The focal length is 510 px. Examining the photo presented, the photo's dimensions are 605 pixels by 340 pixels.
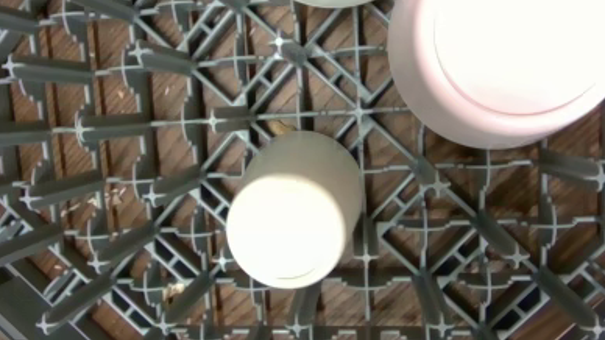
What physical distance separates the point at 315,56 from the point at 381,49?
42 millimetres

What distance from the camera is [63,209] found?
1.200 ft

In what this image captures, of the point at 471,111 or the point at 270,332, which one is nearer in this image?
the point at 471,111

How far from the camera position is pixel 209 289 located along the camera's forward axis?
33.9 cm

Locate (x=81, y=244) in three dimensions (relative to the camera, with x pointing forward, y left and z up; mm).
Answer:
(370, 166, -56)

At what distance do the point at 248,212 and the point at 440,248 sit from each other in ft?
0.512

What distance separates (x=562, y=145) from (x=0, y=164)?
388mm

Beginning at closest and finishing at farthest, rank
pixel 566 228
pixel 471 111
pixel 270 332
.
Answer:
pixel 471 111 → pixel 566 228 → pixel 270 332

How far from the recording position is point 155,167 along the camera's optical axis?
35.5 cm

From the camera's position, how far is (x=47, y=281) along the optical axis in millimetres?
376

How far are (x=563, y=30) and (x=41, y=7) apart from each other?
32.4 cm

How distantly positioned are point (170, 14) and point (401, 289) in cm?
24.1

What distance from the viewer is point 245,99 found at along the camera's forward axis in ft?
1.098

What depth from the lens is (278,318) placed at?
0.358 m

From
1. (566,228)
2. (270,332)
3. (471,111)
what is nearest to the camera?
(471,111)

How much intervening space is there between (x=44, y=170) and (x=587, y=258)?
0.372 metres

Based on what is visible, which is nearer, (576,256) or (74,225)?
(576,256)

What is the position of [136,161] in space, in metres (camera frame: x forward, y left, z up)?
(0.358, 0.120, 0.006)

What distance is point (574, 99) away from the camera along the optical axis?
23.4 centimetres

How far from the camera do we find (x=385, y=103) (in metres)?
0.331

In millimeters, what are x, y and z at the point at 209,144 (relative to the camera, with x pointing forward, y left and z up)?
(348, 65, 18)

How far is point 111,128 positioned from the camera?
0.292 meters
